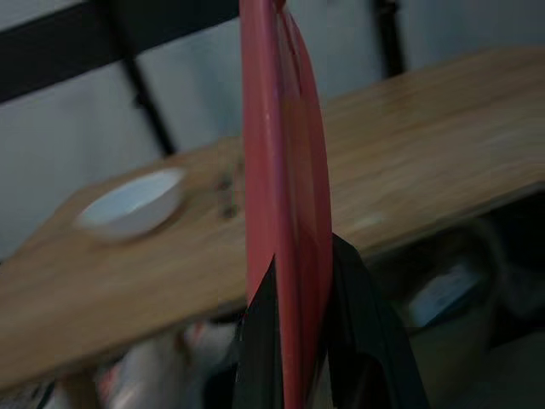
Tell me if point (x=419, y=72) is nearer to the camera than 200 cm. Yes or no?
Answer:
yes
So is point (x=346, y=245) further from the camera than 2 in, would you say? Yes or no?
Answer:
yes
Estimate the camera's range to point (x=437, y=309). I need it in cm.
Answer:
56.6
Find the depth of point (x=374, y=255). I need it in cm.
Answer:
28.4
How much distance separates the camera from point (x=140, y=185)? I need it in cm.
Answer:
52.9
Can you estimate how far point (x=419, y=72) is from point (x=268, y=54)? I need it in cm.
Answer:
83.1
